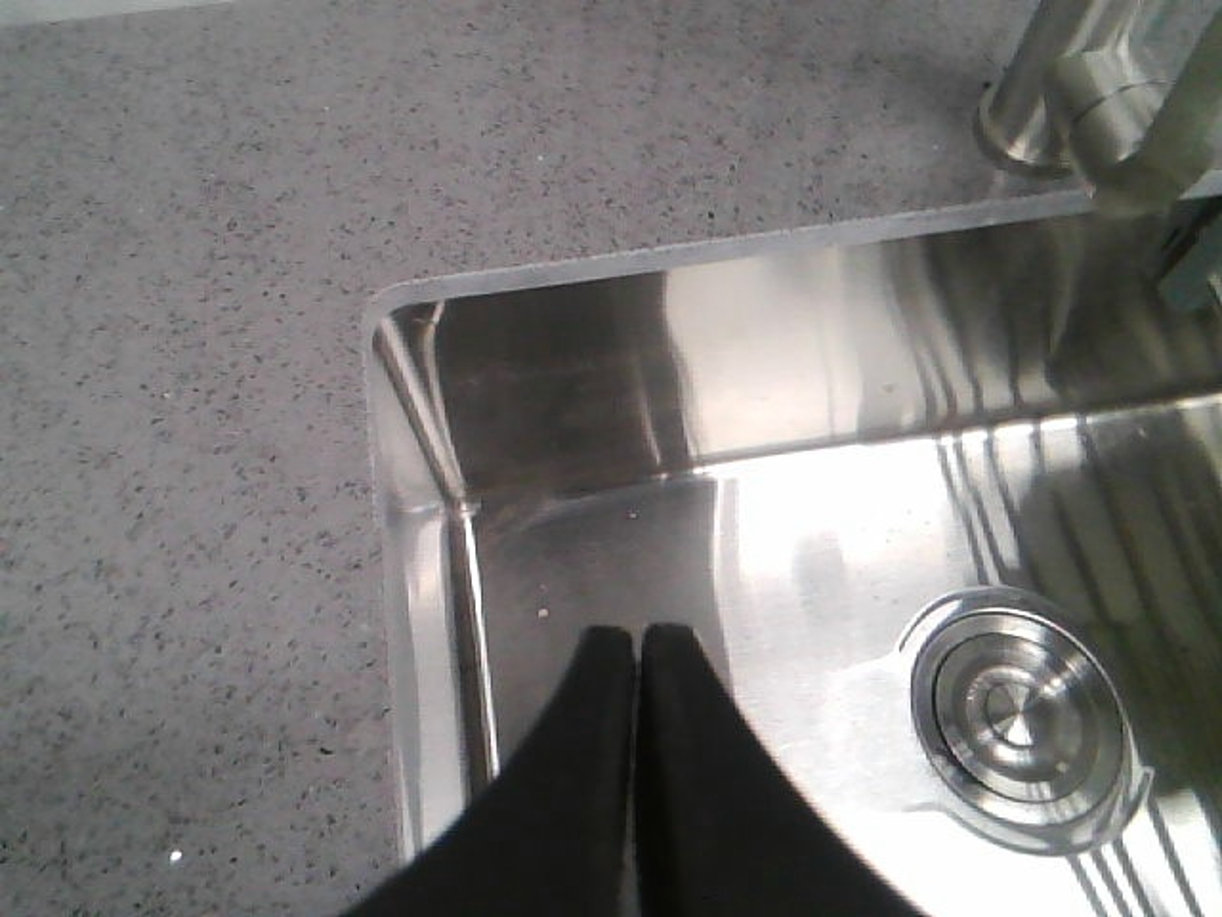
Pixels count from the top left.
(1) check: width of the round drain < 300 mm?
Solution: Yep.
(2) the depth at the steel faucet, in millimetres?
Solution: 343
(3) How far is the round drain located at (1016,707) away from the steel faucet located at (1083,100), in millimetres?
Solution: 304
